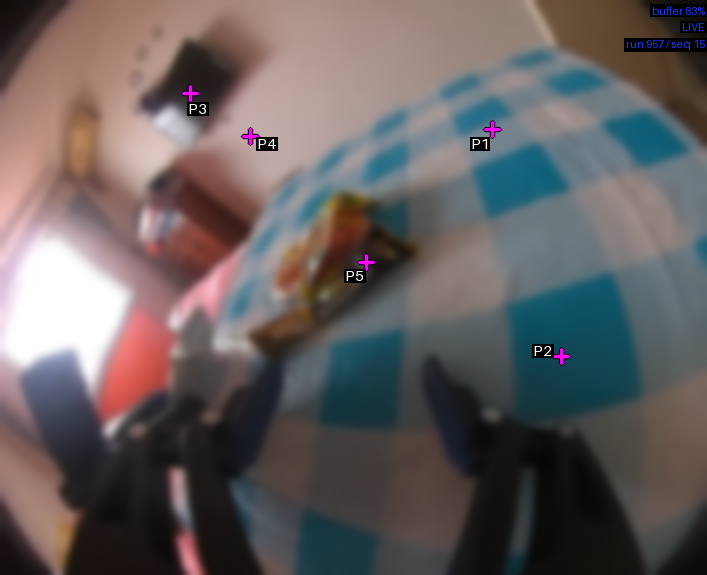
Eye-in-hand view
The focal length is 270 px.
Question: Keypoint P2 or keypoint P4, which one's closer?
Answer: keypoint P2

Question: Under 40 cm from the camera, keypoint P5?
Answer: yes

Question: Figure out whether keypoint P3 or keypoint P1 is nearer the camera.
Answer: keypoint P1

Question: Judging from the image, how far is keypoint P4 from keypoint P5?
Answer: 166.6 cm

